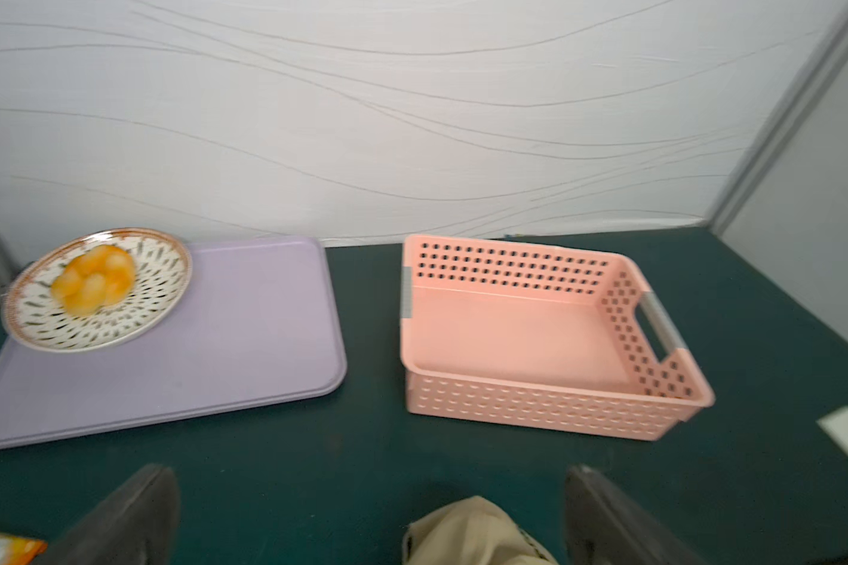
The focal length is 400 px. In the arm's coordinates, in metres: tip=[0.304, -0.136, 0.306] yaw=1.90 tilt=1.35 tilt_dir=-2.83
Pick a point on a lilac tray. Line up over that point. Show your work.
Lilac tray: pixel (243, 348)
Going straight down, the gripper lands: below the picture
Gap right in the picture ≈ -0.130 m
Gap up in the picture ≈ 0.271 m
Picture right, in the arm's axes = (cos(yaw), sin(yaw)) = (cos(1.90), sin(1.90)) = (-0.323, 0.946)
Picture up, in the arm's axes = (-sin(yaw), cos(yaw)) = (-0.946, -0.323)
Move = gap right * picture right + gap up * picture up = -0.130 * (-0.323, 0.946) + 0.271 * (-0.946, -0.323) = (-0.214, -0.211) m
Goal = tip + move = (0.304, -0.136) + (-0.214, -0.211) = (0.090, -0.347) m
Length of the move = sqrt((-0.214)^2 + (-0.211)^2) = 0.301 m
Lined up already (within 0.02 m)? 0.301 >= 0.02, so no
